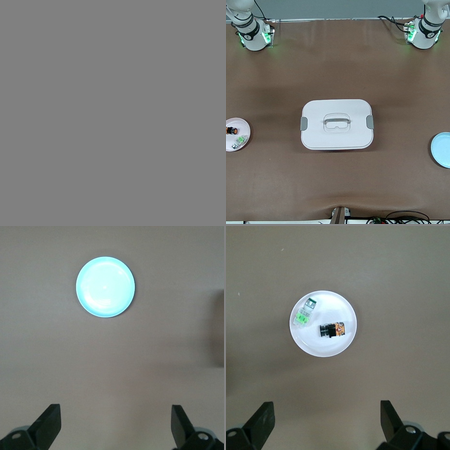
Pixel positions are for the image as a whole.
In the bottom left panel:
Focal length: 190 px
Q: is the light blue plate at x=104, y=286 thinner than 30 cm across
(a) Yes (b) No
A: (a) Yes
